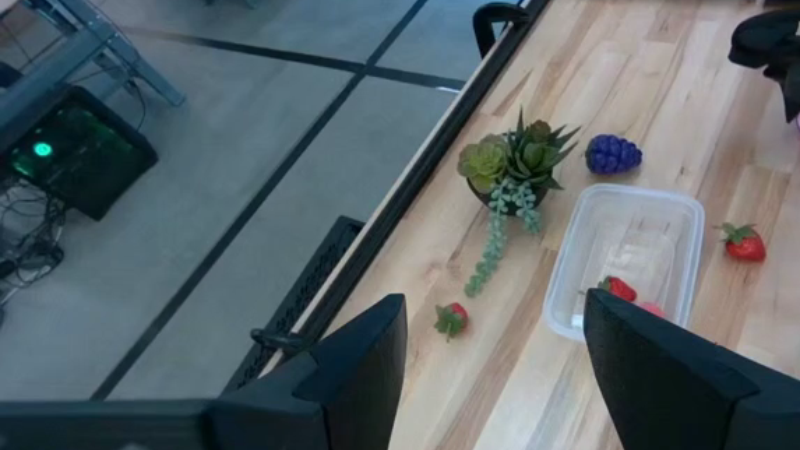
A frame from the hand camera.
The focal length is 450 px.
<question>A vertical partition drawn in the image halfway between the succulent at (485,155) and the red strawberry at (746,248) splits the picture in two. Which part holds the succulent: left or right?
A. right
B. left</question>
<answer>B</answer>
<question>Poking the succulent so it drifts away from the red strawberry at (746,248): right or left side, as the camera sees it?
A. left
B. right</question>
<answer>B</answer>
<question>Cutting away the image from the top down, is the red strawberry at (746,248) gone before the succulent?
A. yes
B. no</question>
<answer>B</answer>
